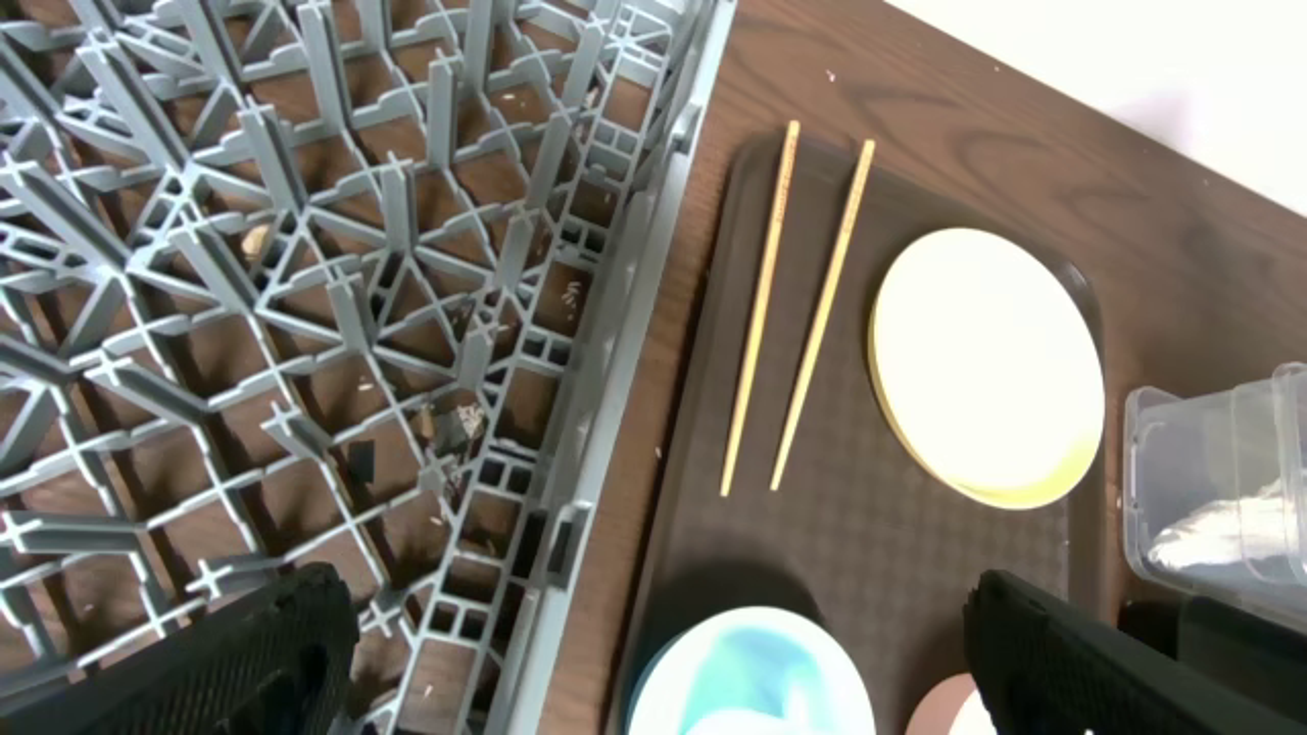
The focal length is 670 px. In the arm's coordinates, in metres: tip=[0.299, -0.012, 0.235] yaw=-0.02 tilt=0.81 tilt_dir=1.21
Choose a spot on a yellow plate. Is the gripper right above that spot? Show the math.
Yellow plate: at (987, 374)
Going straight down, the gripper lands at: (483, 579)
Offset right in the picture: about 0.315 m
Offset up in the picture: about 0.131 m
Picture right, in the arm's axes = (cos(yaw), sin(yaw)) = (cos(-0.02), sin(-0.02)) = (1.000, -0.020)
Picture up, in the arm's axes = (-sin(yaw), cos(yaw)) = (0.020, 1.000)
Move = offset right * picture right + offset up * picture up = 0.315 * (1.000, -0.020) + 0.131 * (0.020, 1.000) = (0.318, 0.125) m
New position = tip + move = (0.299, -0.012) + (0.318, 0.125) = (0.617, 0.113) m
Distance to move = sqrt(0.318^2 + 0.125^2) = 0.342 m
Lined up (within 0.02 m)? 0.342 >= 0.02, so no
